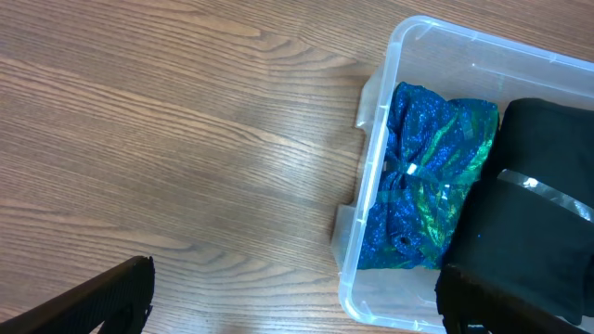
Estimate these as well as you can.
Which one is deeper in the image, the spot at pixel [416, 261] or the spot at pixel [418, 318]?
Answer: The spot at pixel [416, 261]
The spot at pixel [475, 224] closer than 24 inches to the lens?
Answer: Yep
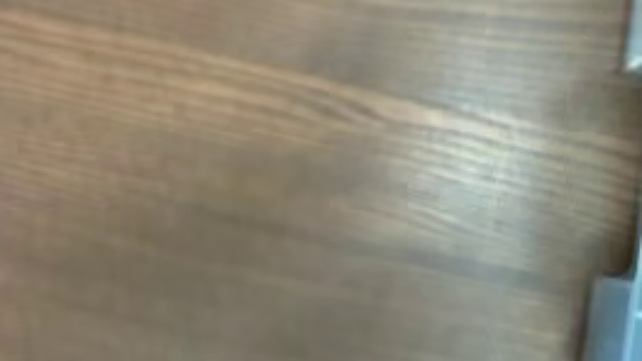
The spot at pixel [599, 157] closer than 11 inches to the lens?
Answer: Nope
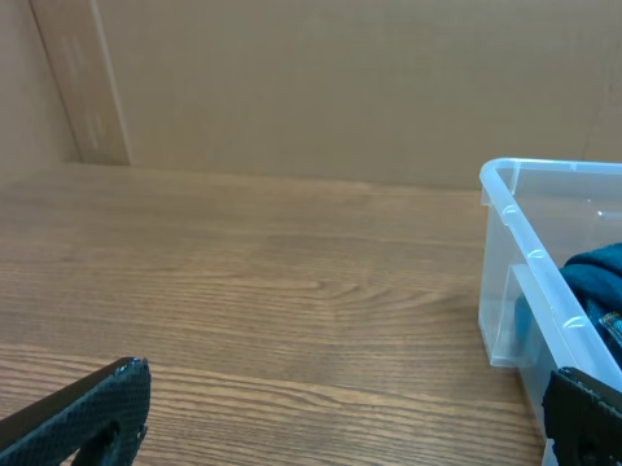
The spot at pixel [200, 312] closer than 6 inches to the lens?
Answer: Nope
